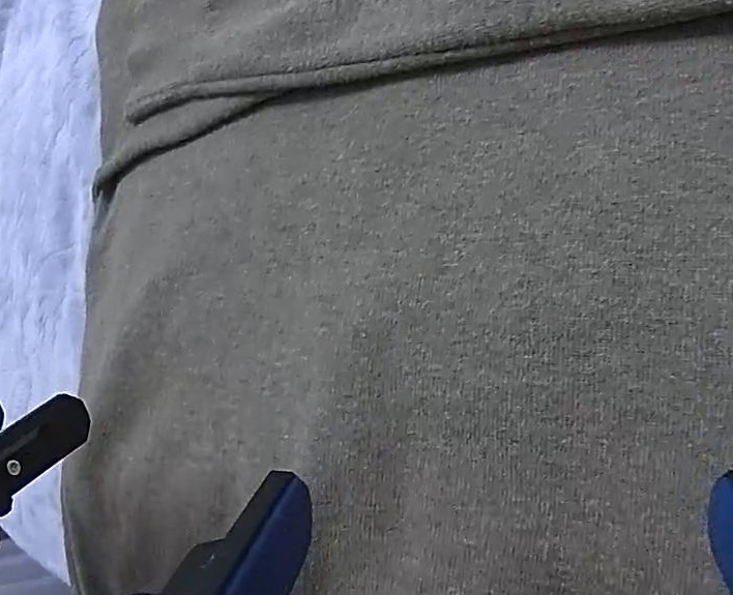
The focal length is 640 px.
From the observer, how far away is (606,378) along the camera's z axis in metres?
0.174

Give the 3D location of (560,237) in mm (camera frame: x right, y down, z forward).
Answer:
(59, -19, 189)

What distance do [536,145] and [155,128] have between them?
0.762 ft

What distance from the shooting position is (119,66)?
1.255ft

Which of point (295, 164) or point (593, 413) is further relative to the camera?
point (295, 164)

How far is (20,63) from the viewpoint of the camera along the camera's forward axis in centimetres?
52.4

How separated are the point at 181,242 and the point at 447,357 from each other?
0.549 feet

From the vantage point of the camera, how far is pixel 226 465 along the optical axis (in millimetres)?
265

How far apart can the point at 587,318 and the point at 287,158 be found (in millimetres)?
150

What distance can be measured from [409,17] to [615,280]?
134mm

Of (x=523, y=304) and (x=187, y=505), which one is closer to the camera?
(x=523, y=304)

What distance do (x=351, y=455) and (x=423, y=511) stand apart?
34 mm

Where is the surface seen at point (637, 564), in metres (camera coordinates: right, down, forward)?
(0.073, 0.076, 0.157)

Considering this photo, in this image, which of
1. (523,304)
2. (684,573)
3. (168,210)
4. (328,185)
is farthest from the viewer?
(168,210)

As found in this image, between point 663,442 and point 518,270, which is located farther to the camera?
point 518,270

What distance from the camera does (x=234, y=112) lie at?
11.76 inches

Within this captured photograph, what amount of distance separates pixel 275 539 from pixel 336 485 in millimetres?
123

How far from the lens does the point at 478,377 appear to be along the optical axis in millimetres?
198

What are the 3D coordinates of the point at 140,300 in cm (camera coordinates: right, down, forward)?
(-12.2, 0.1, 32.9)

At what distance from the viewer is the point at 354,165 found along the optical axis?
0.246 meters

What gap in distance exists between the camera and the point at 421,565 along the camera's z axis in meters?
0.199

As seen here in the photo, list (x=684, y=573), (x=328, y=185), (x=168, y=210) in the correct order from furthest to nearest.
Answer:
(x=168, y=210)
(x=328, y=185)
(x=684, y=573)

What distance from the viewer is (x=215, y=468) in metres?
0.269
